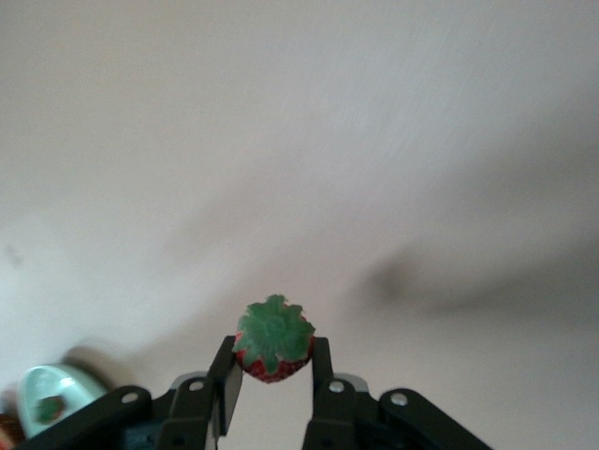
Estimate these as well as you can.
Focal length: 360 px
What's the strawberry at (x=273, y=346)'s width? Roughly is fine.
~3 centimetres

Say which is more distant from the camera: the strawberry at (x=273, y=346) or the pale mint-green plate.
The pale mint-green plate

